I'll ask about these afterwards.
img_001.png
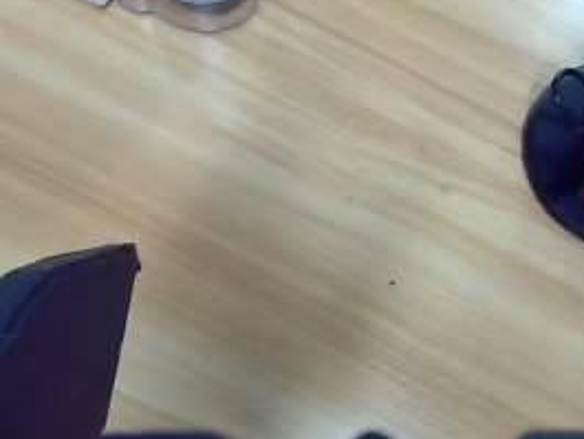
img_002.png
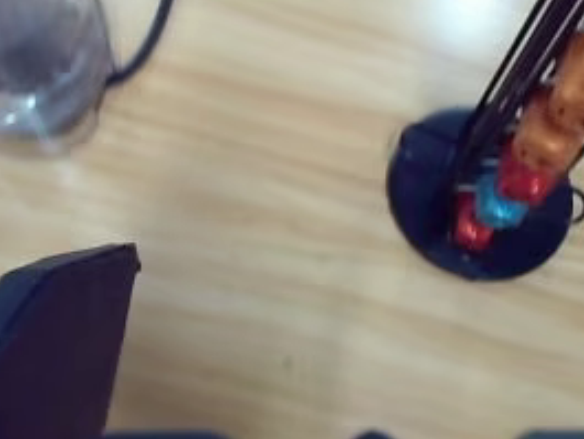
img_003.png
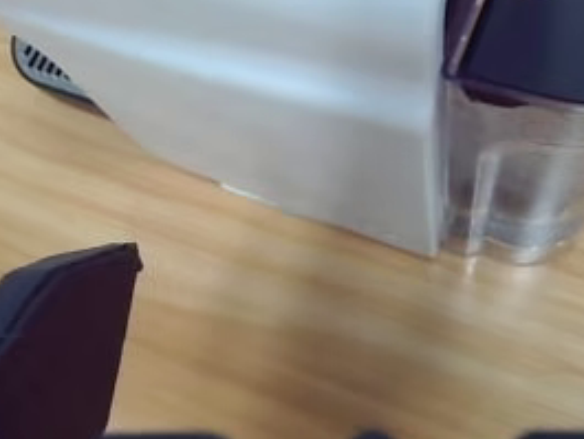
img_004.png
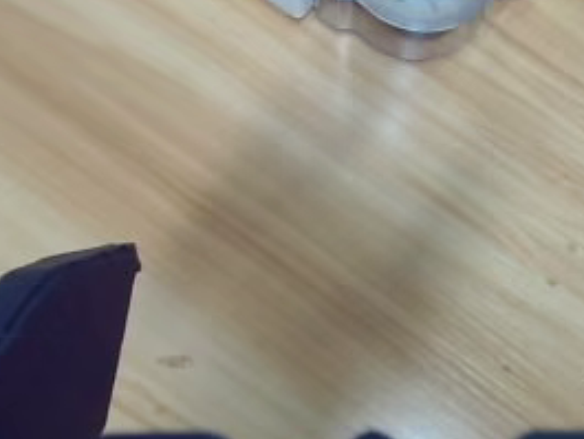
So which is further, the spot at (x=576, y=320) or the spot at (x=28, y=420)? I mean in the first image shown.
It's the spot at (x=576, y=320).
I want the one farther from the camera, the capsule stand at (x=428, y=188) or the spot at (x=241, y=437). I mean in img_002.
That would be the capsule stand at (x=428, y=188).
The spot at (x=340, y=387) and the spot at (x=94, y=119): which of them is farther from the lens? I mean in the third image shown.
The spot at (x=94, y=119) is deeper.
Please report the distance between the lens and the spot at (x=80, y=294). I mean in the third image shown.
I'd estimate 10.1 cm.
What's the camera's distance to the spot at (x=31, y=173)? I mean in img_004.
Depth: 29.8 cm.
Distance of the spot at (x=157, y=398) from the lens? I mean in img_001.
Close to 31.6 cm.
